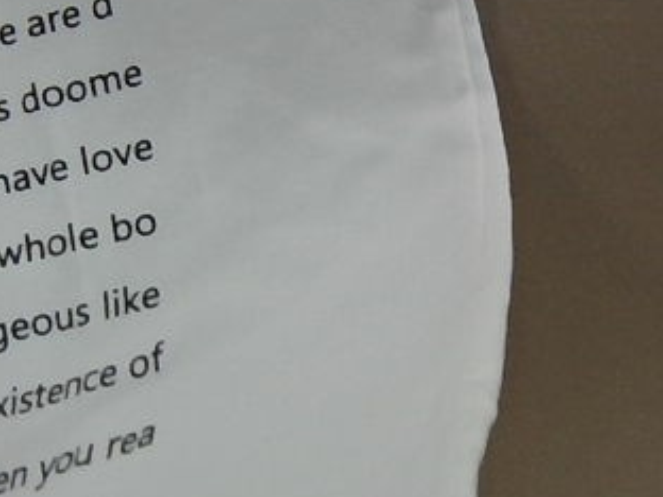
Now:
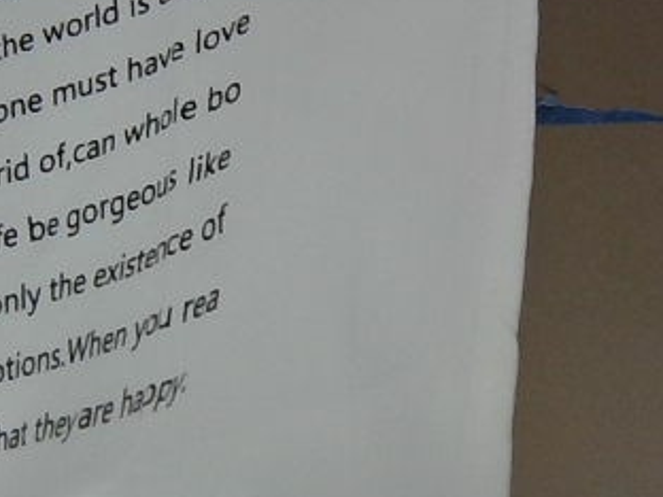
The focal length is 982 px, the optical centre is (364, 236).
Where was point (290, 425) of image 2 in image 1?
out of view
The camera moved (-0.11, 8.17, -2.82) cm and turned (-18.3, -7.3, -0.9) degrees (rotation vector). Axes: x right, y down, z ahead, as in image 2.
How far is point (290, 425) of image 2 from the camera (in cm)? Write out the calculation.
Same point in image 1: out of view, so can't triangulate
Depth ~ 23.9 cm
